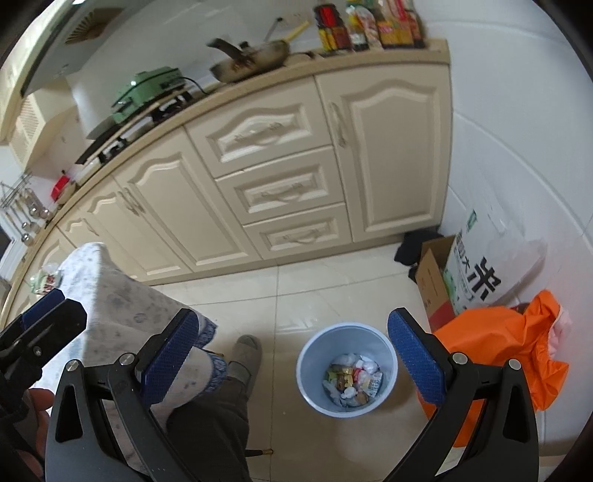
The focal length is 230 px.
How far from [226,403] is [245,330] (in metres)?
0.550

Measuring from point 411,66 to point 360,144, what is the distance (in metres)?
0.310

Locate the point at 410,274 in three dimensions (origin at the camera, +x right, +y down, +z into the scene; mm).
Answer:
(503, 130, 871)

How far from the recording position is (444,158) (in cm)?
64.3

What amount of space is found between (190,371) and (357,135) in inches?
28.34

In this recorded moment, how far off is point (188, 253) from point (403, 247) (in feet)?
3.309

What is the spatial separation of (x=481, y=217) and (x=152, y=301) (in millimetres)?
741

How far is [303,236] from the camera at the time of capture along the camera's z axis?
0.956m

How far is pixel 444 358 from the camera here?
63mm

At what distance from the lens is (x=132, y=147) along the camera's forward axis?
606 mm

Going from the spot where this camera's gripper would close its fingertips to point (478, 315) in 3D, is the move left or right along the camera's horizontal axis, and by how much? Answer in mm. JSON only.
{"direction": "right", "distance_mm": 389}

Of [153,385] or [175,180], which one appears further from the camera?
[175,180]

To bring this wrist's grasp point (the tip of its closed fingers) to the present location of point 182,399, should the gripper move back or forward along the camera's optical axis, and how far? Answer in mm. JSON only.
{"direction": "forward", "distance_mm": 153}

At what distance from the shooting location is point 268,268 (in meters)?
1.138

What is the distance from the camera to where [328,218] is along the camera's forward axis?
880mm

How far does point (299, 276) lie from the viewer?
3.479ft

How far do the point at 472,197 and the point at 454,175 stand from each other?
122 millimetres

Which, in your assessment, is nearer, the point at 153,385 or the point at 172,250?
the point at 153,385

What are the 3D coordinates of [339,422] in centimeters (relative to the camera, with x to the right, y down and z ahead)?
(16.2, 60.2, 58.5)

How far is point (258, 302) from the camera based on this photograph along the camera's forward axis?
1.027 m

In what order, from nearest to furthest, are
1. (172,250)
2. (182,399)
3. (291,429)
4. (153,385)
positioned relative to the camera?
(153,385), (182,399), (291,429), (172,250)

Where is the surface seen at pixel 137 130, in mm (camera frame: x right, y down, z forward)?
(-713, -528, 784)

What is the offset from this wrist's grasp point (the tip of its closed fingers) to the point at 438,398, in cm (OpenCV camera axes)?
(5.1, 1.8, -7.5)

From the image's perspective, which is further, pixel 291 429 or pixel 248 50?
pixel 291 429

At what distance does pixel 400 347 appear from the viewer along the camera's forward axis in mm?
94

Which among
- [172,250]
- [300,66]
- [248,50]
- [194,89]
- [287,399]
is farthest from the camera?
[172,250]

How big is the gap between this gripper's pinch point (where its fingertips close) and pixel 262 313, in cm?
90.5
